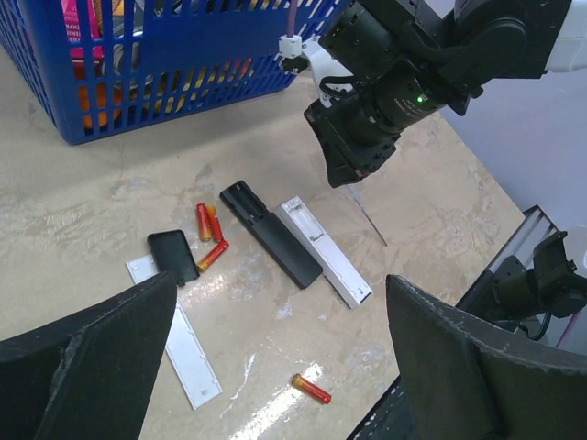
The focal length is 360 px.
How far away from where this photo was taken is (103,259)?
0.337m

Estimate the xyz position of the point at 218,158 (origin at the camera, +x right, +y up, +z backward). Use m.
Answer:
(-0.101, 0.081, -0.448)

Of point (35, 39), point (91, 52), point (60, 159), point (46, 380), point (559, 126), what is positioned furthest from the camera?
point (559, 126)

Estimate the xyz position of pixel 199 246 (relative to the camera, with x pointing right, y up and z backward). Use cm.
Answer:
(-10.7, -2.5, -38.5)

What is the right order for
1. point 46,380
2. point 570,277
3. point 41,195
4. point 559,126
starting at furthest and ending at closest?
point 559,126 > point 570,277 > point 41,195 > point 46,380

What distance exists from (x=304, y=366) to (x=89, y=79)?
0.339m

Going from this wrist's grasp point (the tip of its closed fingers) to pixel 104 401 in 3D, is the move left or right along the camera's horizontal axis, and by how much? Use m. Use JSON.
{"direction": "left", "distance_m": 0.042}

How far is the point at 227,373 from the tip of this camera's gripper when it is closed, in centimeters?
23.3

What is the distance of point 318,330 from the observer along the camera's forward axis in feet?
1.315

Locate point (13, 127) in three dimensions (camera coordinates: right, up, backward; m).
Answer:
(-0.288, 0.096, -0.355)

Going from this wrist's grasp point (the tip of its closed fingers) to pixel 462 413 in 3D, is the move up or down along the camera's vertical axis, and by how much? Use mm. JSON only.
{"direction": "down", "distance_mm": 19}

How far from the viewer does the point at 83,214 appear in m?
0.347

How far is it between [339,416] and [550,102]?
2.123 ft

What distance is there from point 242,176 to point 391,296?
341mm

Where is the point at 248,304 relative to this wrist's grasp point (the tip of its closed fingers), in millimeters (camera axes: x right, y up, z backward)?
(-46, -62, -231)

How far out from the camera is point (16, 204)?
325 mm

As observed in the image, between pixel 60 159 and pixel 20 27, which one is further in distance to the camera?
pixel 60 159

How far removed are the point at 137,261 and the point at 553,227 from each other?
0.780 meters

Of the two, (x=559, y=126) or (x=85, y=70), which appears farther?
(x=559, y=126)

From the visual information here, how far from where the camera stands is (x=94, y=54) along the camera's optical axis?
0.284 metres

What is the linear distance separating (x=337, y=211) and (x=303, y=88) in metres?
0.228

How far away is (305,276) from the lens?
1.350 ft

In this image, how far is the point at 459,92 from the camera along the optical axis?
0.295 m

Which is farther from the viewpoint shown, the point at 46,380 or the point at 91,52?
the point at 91,52

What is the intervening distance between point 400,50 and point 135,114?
0.277 m

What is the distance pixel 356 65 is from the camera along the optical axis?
0.299 m

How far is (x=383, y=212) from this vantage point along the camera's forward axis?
0.534 meters
